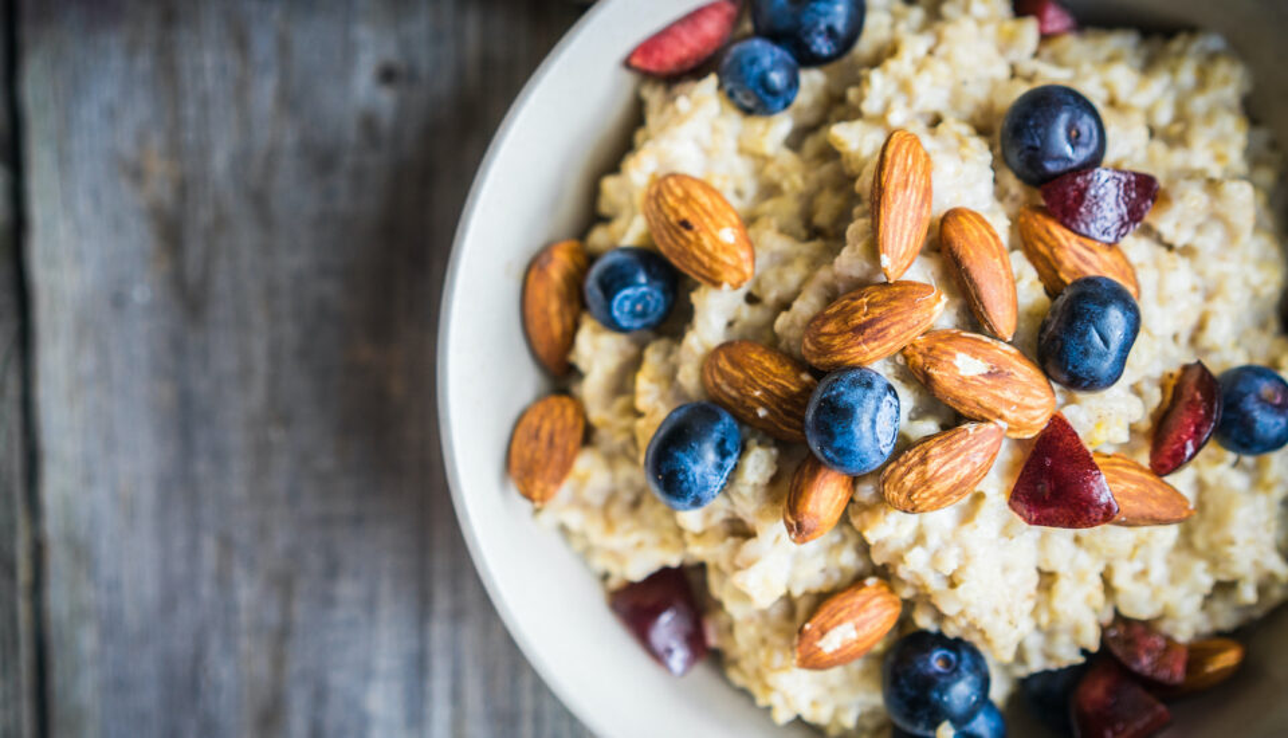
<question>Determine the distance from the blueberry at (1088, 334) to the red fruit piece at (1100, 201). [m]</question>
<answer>0.024 m</answer>
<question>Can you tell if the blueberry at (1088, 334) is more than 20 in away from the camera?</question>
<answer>no</answer>
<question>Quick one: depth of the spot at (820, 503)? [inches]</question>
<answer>7.5 in</answer>
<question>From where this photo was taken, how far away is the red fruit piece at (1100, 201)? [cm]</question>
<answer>19.6 cm</answer>
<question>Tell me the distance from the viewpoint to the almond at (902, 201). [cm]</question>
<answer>19.0 cm</answer>
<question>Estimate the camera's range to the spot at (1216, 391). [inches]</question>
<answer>7.9 in</answer>
